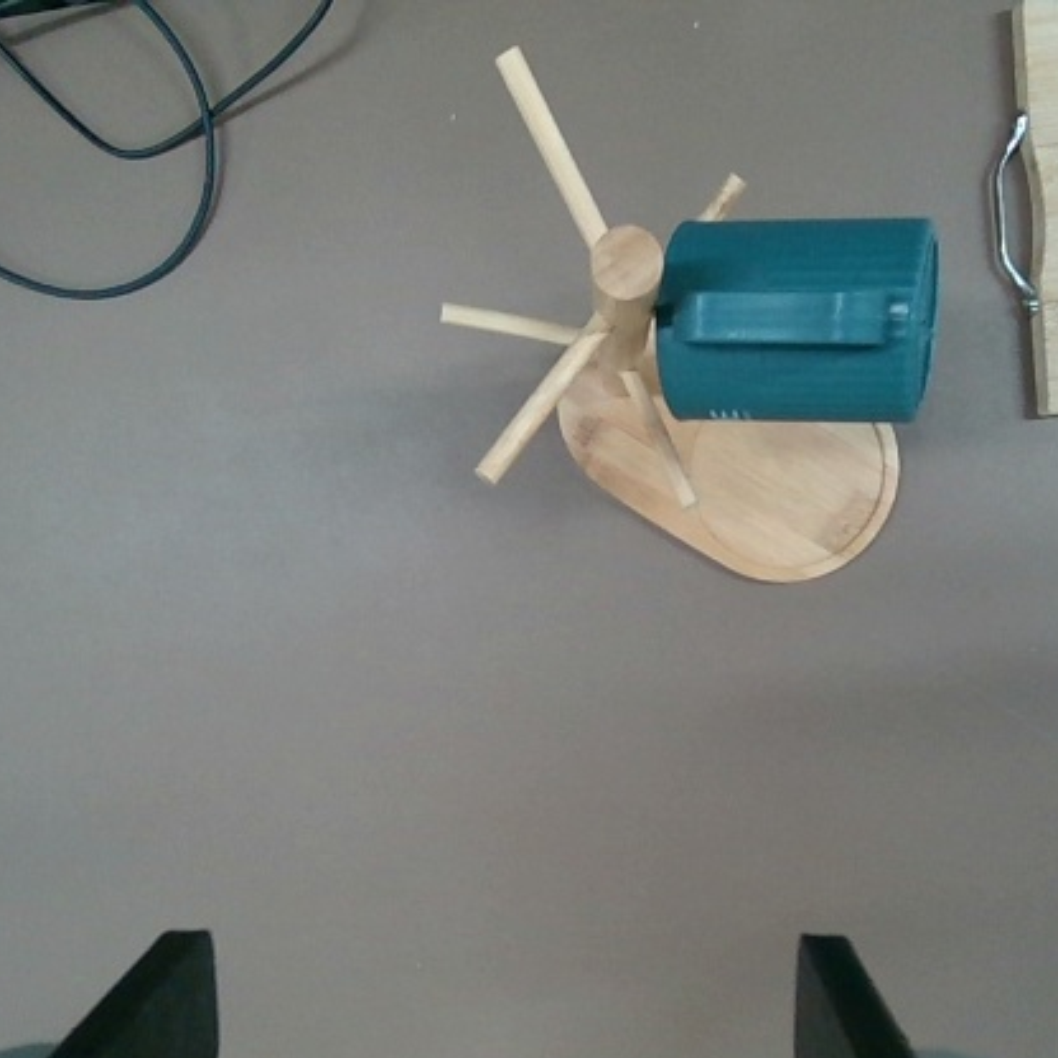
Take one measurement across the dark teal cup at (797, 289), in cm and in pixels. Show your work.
True size ≈ 7.2 cm
Edge pixels: (797, 219), (797, 420)
Size in pixels = 420 - 219 = 201 px
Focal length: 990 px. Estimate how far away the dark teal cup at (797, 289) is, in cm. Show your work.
Depth = focal length * true size / size in pixels = 990 * 7.2 / 201 = 35.5 cm
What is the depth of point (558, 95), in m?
0.60
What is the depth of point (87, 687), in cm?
64.9
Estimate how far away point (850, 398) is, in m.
0.37
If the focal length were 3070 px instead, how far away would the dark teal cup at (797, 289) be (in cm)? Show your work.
Depth = focal length * true size / size in pixels = 3070 * 7.2 / 201 = 110.0 cm
